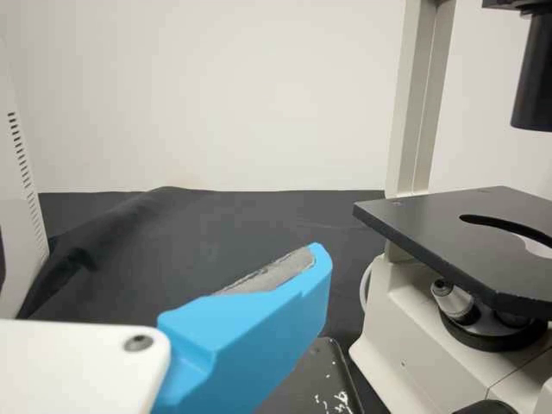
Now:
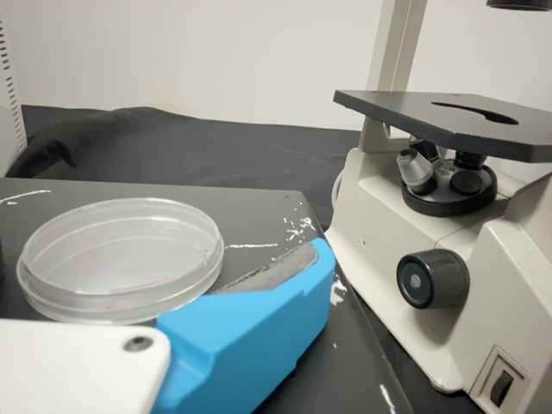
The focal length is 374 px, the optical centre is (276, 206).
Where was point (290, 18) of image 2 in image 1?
[300, 93]
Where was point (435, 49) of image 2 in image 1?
[449, 110]
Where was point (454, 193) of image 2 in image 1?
[500, 325]
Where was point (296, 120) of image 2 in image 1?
[313, 186]
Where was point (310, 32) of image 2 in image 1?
[321, 104]
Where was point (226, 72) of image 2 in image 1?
[241, 147]
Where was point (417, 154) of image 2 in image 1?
[454, 287]
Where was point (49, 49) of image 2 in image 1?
[73, 141]
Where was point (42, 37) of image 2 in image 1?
[66, 131]
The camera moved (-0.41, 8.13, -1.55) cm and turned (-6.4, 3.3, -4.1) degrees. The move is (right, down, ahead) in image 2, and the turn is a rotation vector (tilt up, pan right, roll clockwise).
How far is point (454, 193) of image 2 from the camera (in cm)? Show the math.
In image 1: (500, 325)
Lens distortion: small
Corrected for the turn = (500, 325) rotated by (6.4, -3.3, 4.1) degrees = (459, 291)
Parallax in y = 291 - 193 = 98 px
Pixels from centre = 291 - 206 = 85 px
Depth = (focal length * move down - pixels from centre * move ahead) / parallax = (374 * 8.13 - 85 * (-1.55)) / 98 = (3040.62 - (-131.75)) / 98 = 3172.37 / 98 = 32.4 cm
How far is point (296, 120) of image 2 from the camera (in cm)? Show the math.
In image 1: (313, 186)
Lens distortion: small
Corrected for the turn = (313, 186) rotated by (6.4, -3.3, 4.1) degrees = (295, 146)
Parallax in y = 146 - 120 = 26 px
Pixels from centre = 146 - 206 = -60 px
Depth = (focal length * move down - pixels from centre * move ahead) / parallax = (374 * 8.13 - (-60) * (-1.55)) / 26 = (3040.62 - 93) / 26 = 2947.62 / 26 = 113.4 cm
